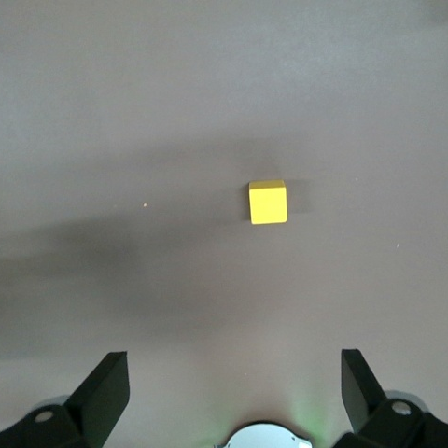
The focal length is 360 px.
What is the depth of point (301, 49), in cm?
46.7
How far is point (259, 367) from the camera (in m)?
0.646
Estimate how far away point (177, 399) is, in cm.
67.0
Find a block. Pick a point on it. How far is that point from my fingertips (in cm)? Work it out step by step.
Where the fingertips would meet: pixel (235, 356), depth ~ 16.4 cm
Block: pixel (266, 201), depth ~ 49.0 cm
Forward = object depth - fingertip depth = 49.0 - 16.4 = 32.6 cm
Right of the fingertips ~ 2.1 cm
Down from the fingertips ~ -9.3 cm
Straight-line distance = sqrt(forward**2 + right**2 + down**2) = sqrt(32.6**2 + 2.1**2 + (-9.3)**2) = 34.0 cm
